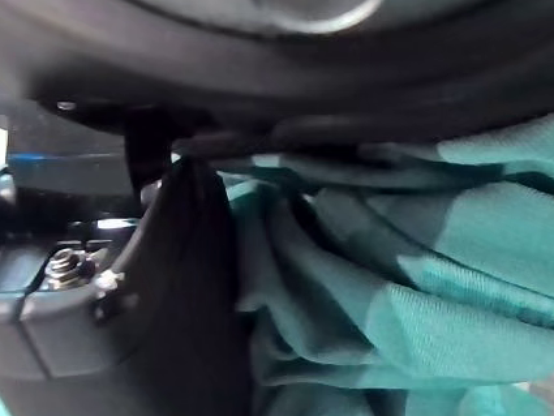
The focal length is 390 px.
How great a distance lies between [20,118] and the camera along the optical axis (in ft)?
0.204

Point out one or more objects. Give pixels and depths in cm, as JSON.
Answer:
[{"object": "teal folds", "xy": [436, 317], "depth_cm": 6.8}]

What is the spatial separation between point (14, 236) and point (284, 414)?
0.063 m

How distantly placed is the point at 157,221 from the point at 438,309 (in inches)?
1.92

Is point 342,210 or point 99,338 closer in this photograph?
point 99,338

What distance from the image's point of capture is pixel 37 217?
6.4 cm

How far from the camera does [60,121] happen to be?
61mm

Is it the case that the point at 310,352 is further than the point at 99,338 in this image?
Yes

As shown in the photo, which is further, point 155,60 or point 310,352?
point 310,352

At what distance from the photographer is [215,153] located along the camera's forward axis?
70 millimetres

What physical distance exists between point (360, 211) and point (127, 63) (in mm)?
45

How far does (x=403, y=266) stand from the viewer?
0.069 meters

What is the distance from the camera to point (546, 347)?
0.066m

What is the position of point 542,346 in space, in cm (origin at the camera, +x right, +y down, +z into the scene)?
(4.4, 2.3, 6.6)

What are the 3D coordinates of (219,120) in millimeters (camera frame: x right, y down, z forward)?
(-9, -14, 64)

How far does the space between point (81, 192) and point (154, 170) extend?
0.038ft

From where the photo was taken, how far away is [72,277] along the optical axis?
0.055 meters

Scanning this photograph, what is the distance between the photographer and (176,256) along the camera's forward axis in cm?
6.2
